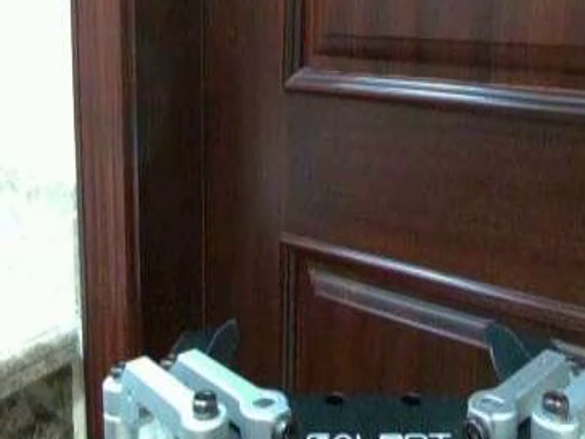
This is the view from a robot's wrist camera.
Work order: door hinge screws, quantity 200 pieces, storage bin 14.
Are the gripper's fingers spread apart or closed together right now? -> The gripper is open, with its two fingers spread wide apart.
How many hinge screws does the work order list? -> The work order lists 200 pieces.
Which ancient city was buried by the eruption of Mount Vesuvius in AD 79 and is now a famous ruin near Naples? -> Pompeii was buried by that eruption.
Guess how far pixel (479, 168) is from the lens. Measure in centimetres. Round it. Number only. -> 46
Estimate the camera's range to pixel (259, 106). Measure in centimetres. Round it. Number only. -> 57
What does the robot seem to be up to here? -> It seems to be approaching a dark wooden door, perhaps to open or close it, though the photo doesn't make that certain.
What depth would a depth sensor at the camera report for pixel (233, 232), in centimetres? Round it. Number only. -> 62
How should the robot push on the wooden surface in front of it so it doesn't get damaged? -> It should push gently and steadily, keeping the pointed finger tips from scratching the polished wood.
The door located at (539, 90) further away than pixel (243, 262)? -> no
